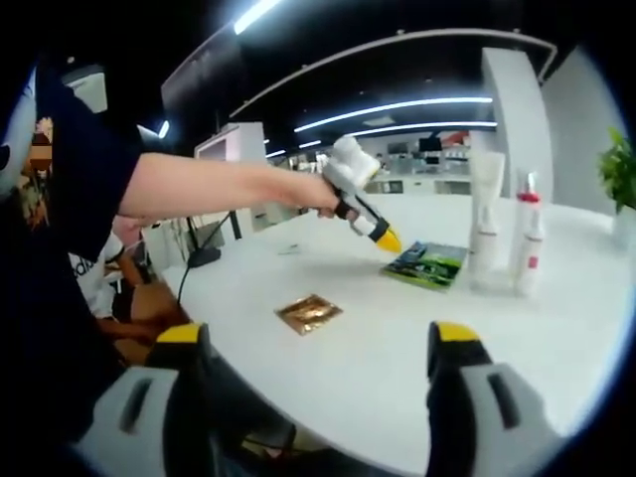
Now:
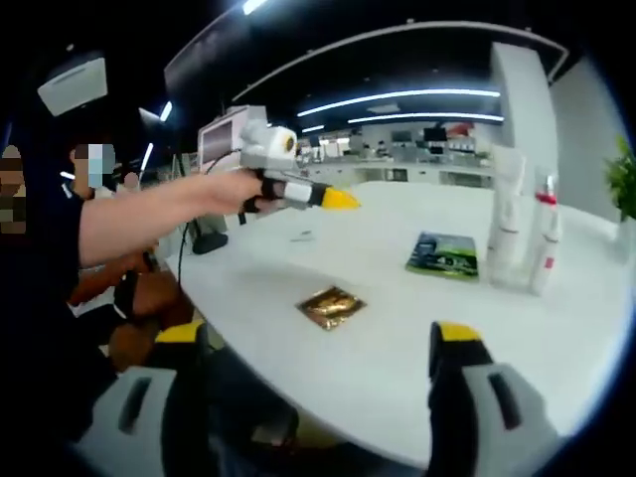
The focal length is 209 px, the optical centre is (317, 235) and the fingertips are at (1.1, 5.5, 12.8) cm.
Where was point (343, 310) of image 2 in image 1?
[319, 316]
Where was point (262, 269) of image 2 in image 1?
[251, 280]
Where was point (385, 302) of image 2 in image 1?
[360, 309]
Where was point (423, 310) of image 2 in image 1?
[396, 316]
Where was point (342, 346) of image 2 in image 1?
[314, 349]
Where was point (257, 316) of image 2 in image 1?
[242, 322]
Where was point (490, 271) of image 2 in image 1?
[470, 276]
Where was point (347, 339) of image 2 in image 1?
[322, 344]
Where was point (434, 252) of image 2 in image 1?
[417, 260]
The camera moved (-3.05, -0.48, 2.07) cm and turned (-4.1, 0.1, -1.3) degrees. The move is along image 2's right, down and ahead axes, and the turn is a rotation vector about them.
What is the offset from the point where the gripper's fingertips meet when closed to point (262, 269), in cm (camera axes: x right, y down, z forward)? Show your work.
Match in image 1: (251, 280)
Lens distortion: too large to triangulate
Estimated depth ≈ 34.5 cm
Right of the camera ≈ -9.3 cm
Down from the camera ≈ 5.8 cm
Offset = (right, down, depth) - fingertips = (-9.3, 5.8, 34.5) - (1.1, 5.5, 12.8) = (-10.4, 0.3, 21.7) cm
If I closed now, would that point be between the fingertips? no
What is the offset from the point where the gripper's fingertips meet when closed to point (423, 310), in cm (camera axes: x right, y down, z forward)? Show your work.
Match in image 1: (396, 316)
Lens distortion: too large to triangulate
Estimated depth ≈ 20.5 cm
Right of the camera ≈ 12.2 cm
Down from the camera ≈ 8.6 cm
Offset = (right, down, depth) - fingertips = (12.2, 8.6, 20.5) - (1.1, 5.5, 12.8) = (11.1, 3.1, 7.7) cm
If I closed now, would that point be between the fingertips? no
